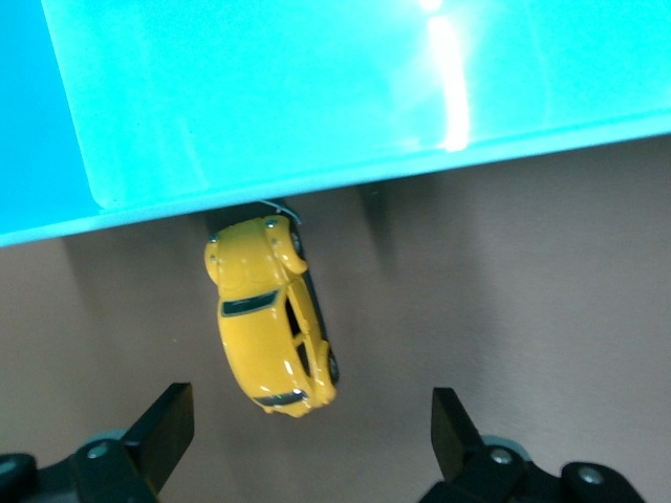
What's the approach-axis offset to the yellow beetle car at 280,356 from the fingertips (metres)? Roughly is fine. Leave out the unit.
0.03
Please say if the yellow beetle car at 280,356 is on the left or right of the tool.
left
